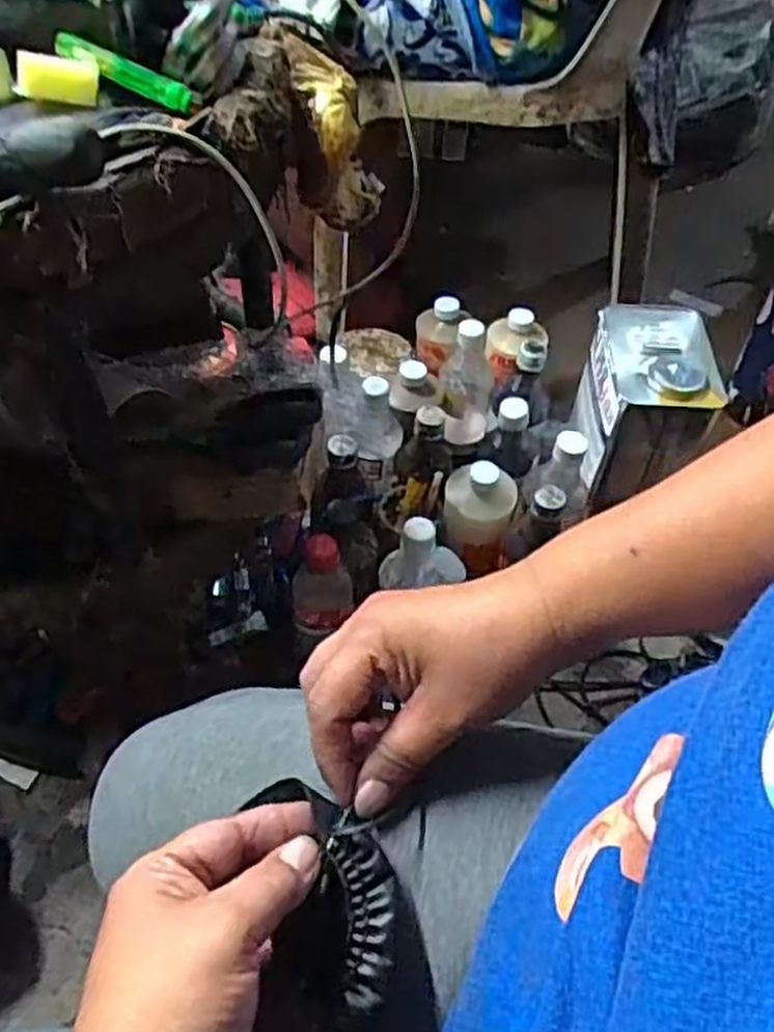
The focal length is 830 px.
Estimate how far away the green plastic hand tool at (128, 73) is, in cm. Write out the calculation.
Edges: (56, 36), (198, 105)
True size parallel to the image plane ≈ 8.7 cm
Apparent size = √((198 − 56)² + (105 − 36)²) = 158 px
Depth = focal length × true size / apparent size = 830 × 8.7 / 158 = 45.7 cm
